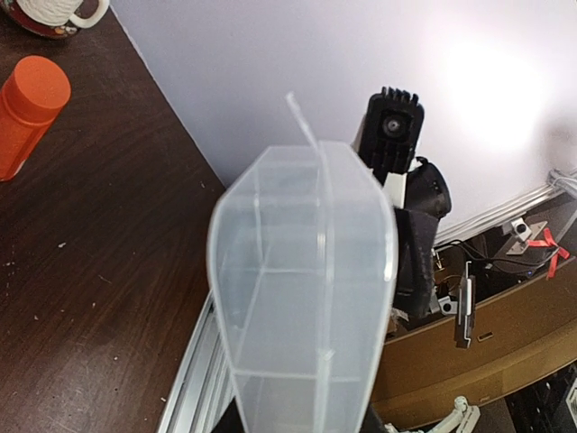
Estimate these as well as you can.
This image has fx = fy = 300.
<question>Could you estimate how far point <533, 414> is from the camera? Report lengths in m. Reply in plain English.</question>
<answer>Along the camera's viewing axis, point <533, 414> is 2.663 meters out.</answer>
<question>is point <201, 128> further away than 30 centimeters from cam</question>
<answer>yes</answer>
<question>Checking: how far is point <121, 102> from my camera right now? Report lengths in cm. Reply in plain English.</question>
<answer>Point <121, 102> appears at a camera distance of 37.9 centimeters.</answer>
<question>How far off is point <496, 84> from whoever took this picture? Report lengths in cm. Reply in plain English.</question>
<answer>In this image, the depth of point <496, 84> is roughly 50.0 centimeters.</answer>
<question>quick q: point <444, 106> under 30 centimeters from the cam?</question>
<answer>no</answer>
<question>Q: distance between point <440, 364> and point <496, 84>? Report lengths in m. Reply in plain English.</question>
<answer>Between point <440, 364> and point <496, 84>, the distance is 2.508 meters.</answer>
